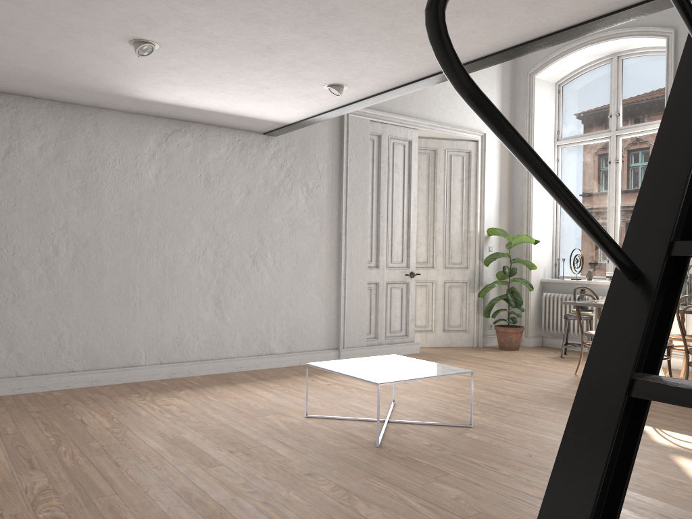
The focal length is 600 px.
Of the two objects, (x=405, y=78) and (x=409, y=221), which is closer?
(x=405, y=78)

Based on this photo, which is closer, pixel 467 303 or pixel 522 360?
pixel 522 360

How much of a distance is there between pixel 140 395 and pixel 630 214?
624cm

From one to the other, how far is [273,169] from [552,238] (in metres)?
4.37

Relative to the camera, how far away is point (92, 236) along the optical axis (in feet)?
17.4

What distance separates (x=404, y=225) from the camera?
7.45 metres

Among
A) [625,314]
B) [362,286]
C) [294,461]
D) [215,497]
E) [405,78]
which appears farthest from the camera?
[362,286]

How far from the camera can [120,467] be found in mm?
3263

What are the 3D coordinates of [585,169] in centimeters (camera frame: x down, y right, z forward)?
(-130, 328, 820)

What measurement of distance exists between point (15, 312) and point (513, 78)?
6982 mm

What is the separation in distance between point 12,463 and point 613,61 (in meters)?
7.94

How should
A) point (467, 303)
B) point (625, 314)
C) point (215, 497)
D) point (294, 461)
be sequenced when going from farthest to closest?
point (467, 303)
point (294, 461)
point (215, 497)
point (625, 314)

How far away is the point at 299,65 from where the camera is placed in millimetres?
4060

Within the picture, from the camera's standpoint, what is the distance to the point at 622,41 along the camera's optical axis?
735 cm

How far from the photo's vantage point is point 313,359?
21.8 feet

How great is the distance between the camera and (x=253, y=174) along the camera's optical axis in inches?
244

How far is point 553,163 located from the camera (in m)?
8.55

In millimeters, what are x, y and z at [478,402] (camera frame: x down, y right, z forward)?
(1133, 1092, 4927)

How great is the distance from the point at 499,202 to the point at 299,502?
6401 millimetres

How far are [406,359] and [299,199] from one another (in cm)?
257

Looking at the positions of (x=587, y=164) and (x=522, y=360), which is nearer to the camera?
(x=522, y=360)

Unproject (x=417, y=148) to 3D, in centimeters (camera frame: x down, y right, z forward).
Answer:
(-147, 91, 755)

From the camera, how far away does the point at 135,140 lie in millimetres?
5499
